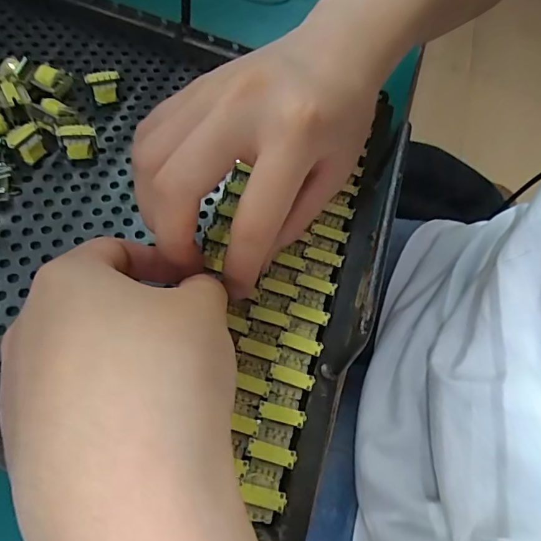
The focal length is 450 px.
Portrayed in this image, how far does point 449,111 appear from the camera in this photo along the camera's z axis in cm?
68.5

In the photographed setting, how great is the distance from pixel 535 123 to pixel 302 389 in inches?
28.25

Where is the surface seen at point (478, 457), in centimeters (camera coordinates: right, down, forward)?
(13.0, 11.6, 28.2)

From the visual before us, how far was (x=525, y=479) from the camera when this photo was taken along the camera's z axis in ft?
0.865

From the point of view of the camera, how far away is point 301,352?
20.7 centimetres

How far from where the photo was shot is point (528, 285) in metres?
0.300

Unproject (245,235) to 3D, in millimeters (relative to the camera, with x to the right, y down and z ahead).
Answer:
(-10, -13, 176)

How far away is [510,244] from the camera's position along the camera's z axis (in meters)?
0.311

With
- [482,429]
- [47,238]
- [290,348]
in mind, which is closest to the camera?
[290,348]

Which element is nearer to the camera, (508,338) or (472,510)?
(472,510)

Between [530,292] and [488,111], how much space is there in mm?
501

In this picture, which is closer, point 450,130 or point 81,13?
point 81,13

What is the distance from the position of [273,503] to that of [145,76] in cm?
26.4

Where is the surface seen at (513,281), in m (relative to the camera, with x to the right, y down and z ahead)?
(0.165, 0.007, 0.307)

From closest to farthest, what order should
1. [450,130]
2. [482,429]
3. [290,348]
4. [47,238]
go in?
[290,348]
[47,238]
[482,429]
[450,130]

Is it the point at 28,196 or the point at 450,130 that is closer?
the point at 28,196

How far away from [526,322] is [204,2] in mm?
338

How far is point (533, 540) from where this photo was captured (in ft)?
0.802

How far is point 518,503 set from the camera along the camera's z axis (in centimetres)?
26.0

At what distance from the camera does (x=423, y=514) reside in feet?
0.968

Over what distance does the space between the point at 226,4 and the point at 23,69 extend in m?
0.180

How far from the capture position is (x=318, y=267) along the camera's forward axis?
23.1 cm

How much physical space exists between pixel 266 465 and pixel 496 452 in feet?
0.571
